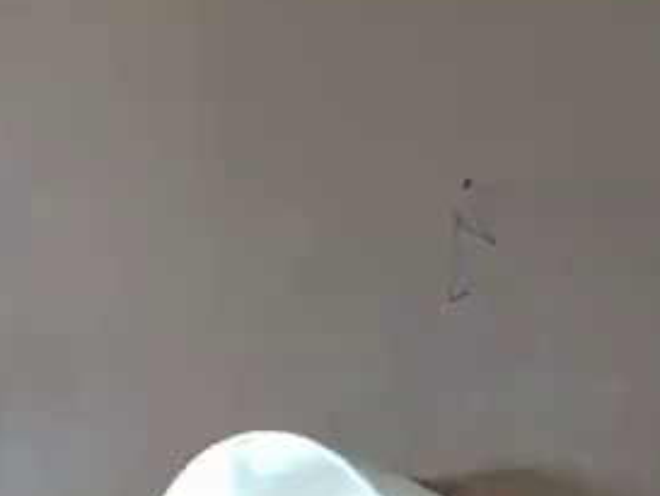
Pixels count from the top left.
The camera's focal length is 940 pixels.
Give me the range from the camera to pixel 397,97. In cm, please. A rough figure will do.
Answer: Approx. 27 cm.
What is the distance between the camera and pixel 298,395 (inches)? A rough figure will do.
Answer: Approx. 11 in.
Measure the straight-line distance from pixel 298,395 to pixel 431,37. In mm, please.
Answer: Approx. 106 mm.
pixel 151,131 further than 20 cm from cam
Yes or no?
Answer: Yes.
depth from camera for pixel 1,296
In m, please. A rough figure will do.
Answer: Approx. 0.45 m.
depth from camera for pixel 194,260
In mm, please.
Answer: Approx. 328 mm.
